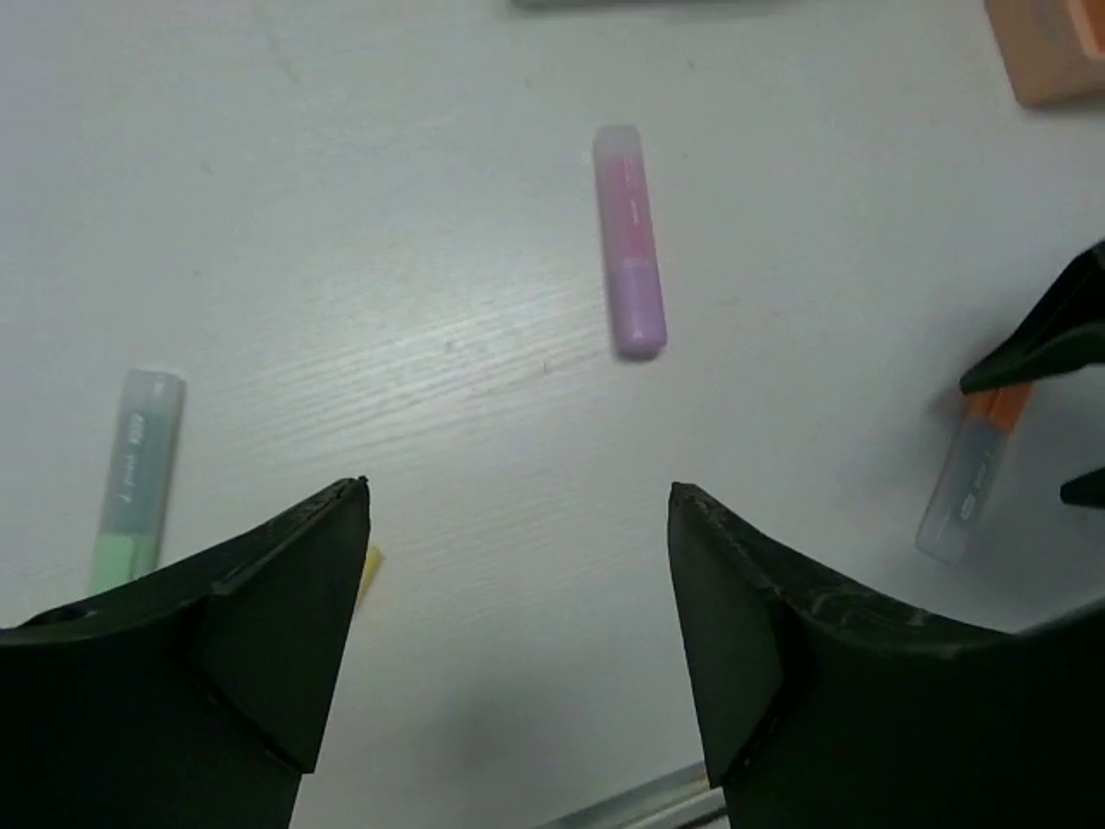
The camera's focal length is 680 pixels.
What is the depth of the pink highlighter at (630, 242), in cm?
33.3
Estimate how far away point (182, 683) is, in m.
0.075
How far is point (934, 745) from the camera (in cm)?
5.3
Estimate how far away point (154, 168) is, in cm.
32.2
